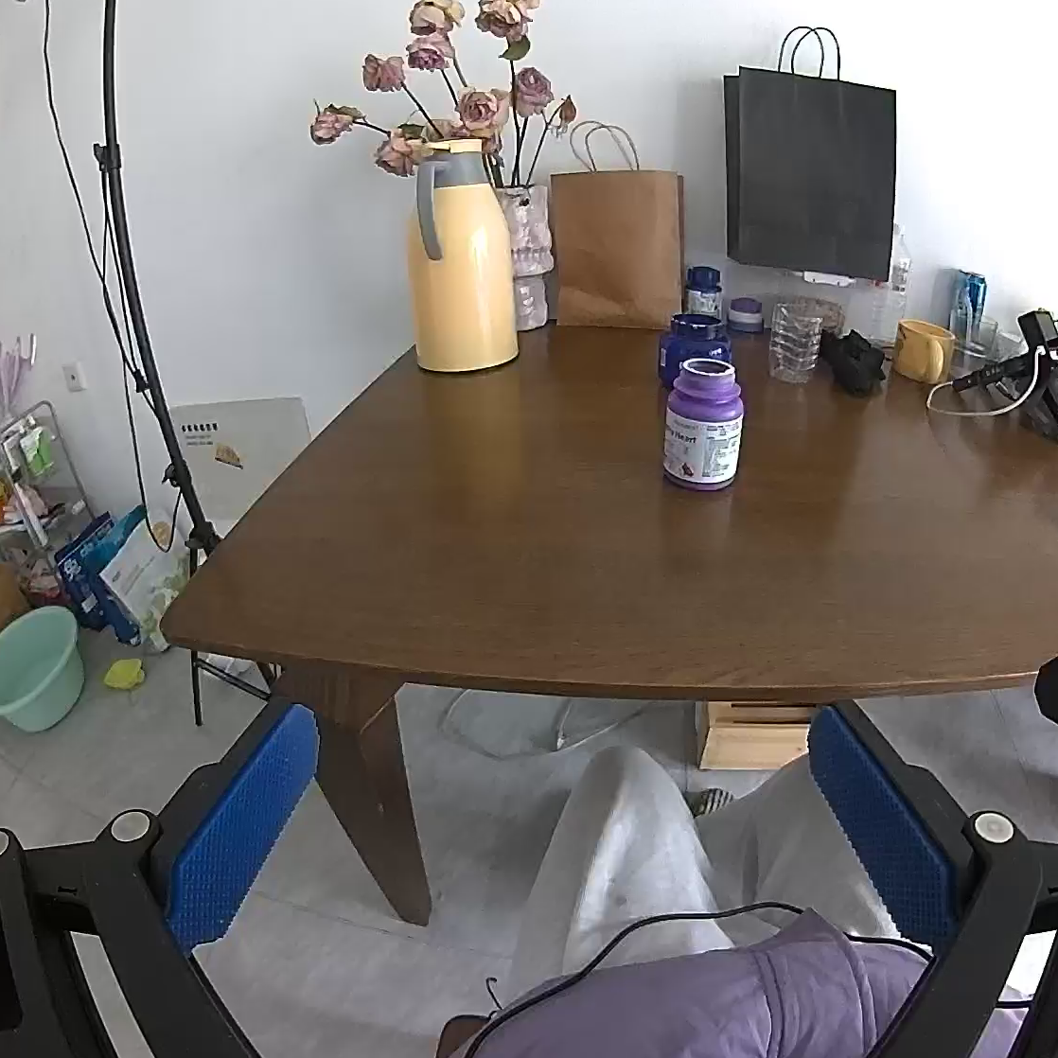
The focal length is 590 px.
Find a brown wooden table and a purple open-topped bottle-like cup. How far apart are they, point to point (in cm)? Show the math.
Brown wooden table: at (528, 557), depth ≈ 41.0 cm
Purple open-topped bottle-like cup: at (703, 425), depth ≈ 44.1 cm
Offset in the image plane ≈ 16.8 cm
Depth offset = 44.1 - 41.0 = 3.1 cm
Straight-line distance = √(offset in the image plane² + depth offset²) = √(16.8² + 3.1²) = 17.1 cm
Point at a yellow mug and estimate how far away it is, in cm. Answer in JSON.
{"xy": [923, 349], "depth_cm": 69.2}
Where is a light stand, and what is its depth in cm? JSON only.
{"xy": [124, 244], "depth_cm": 62.4}
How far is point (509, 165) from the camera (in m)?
0.740
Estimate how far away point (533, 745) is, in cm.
109.1
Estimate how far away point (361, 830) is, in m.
0.591
